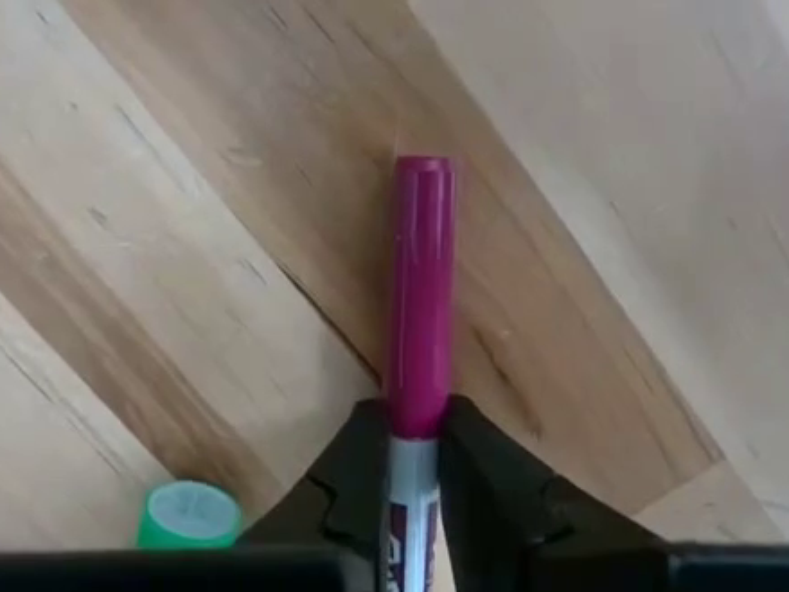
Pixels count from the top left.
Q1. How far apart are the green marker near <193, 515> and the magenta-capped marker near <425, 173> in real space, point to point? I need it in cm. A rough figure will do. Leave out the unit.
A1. 6

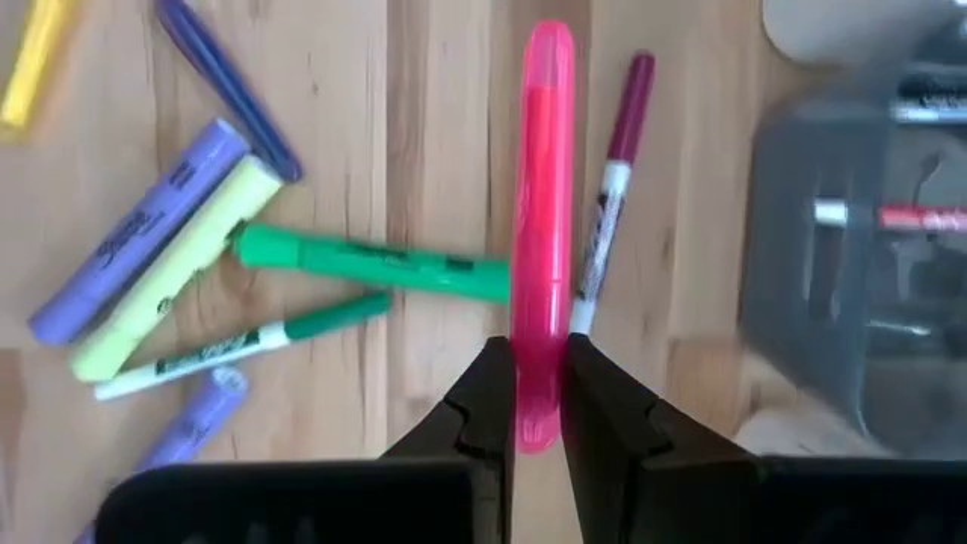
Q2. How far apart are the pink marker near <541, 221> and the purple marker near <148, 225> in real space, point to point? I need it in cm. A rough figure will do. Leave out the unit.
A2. 18

